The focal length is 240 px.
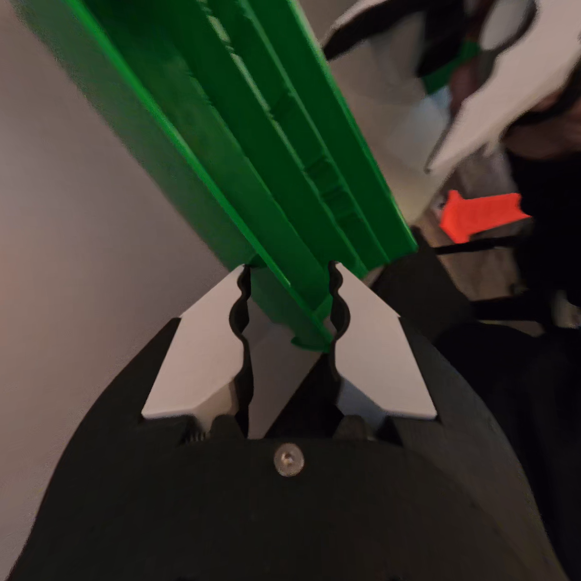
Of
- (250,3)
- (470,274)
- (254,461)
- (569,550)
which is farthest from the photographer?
(470,274)

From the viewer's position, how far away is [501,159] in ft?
6.913

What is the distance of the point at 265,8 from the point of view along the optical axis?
0.443 feet

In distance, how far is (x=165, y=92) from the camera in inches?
6.77

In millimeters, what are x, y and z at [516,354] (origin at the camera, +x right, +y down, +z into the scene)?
(279, 79, 301)

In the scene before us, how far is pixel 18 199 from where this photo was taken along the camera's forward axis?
14.9cm

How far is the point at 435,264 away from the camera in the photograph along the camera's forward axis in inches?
15.89

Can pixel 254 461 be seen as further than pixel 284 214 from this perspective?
No

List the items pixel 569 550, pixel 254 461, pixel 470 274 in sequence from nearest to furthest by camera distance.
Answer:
pixel 254 461
pixel 569 550
pixel 470 274

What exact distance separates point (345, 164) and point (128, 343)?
198 mm

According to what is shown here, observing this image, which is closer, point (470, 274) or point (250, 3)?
point (250, 3)

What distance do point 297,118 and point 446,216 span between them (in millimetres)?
1767

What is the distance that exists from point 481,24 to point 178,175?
215mm

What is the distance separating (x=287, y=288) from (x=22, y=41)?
0.743 feet

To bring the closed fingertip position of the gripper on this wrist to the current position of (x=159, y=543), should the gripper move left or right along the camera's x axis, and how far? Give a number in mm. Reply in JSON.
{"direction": "left", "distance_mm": 21}

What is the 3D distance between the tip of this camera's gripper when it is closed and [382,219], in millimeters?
82

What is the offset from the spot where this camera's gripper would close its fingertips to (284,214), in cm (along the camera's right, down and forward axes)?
(-0.5, -4.8, 5.2)

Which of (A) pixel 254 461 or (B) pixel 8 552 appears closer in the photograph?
(A) pixel 254 461

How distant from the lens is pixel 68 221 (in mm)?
161

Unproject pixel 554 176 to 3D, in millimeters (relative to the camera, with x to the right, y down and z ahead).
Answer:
(239, -103, 221)

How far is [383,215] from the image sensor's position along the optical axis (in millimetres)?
177

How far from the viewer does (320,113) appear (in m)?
0.154

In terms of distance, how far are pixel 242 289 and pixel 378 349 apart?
0.222 ft

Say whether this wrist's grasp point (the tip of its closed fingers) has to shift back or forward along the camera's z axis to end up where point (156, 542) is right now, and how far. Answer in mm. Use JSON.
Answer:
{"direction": "back", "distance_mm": 112}

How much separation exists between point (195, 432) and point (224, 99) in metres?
0.201

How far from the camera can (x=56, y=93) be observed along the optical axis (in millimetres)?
159

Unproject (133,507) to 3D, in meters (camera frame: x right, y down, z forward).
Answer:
(-0.028, 0.038, 0.043)
